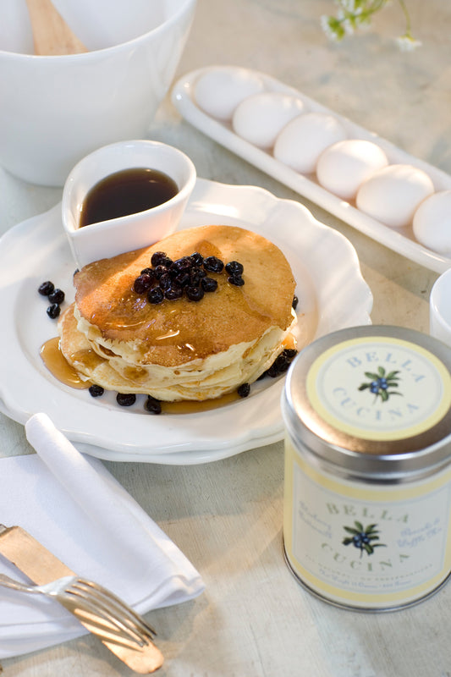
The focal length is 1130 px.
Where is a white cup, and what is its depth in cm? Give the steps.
Location: (129, 223)
Opposite edges: (70, 242), (184, 154)
Size in pixels = √((184 − 70)² + (242 − 154)²) = 144 px
Physical size ≈ 9.1 cm
Depth = focal length × physical size / size in pixels = 1130 × 9.1 / 144 = 71.4 cm
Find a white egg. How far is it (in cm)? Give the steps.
Location: (394, 194)
Opposite edges: (358, 208), (430, 178)
Size in pixels = √((430 − 358)² + (208 − 178)²) = 78 px
Physical size ≈ 5.2 cm
Depth = focal length × physical size / size in pixels = 1130 × 5.2 / 78 = 75.3 cm
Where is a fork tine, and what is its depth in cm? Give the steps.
Location: (105, 615)
Opposite edges: (65, 591), (148, 642)
Size in pixels = √((148 − 65)² + (642 − 591)²) = 97 px
Physical size ≈ 4.6 cm
Depth = focal length × physical size / size in pixels = 1130 × 4.6 / 97 = 53.6 cm
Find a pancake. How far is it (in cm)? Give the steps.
Location: (181, 323)
Opposite edges: (61, 347), (293, 294)
Size in pixels = √((293 − 61)² + (347 − 294)²) = 238 px
Physical size ≈ 13.8 cm
Depth = focal length × physical size / size in pixels = 1130 × 13.8 / 238 = 65.5 cm
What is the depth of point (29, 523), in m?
0.596
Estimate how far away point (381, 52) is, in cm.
97.4
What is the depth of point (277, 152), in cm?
81.4
